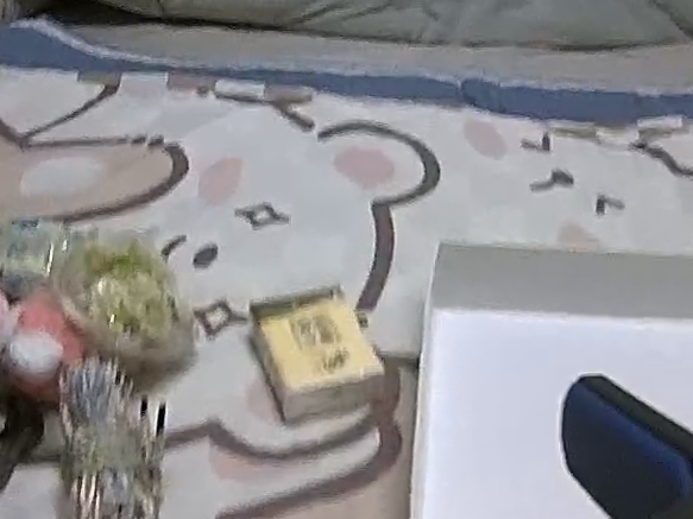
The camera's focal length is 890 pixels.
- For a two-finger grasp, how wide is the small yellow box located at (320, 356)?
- Approx. 59 millimetres
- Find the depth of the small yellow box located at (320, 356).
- Approx. 453 millimetres
